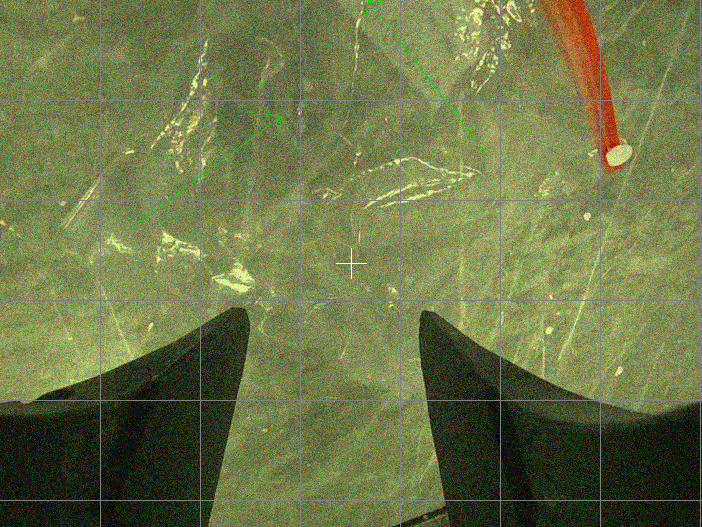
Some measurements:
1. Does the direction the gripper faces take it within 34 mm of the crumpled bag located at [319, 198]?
No.
